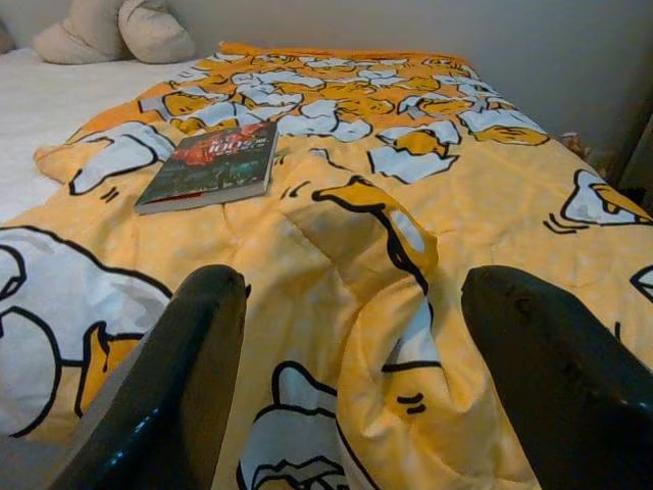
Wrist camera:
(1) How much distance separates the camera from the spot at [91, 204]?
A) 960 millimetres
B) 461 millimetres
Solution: B)
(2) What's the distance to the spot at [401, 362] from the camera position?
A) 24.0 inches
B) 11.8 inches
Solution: B)
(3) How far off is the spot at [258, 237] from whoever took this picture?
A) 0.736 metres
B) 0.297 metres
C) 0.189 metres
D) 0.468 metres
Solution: B)
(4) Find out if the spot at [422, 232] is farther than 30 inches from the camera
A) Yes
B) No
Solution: B)
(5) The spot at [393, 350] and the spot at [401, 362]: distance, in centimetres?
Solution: 1.0 centimetres.
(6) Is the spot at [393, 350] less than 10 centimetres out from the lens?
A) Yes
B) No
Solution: B)
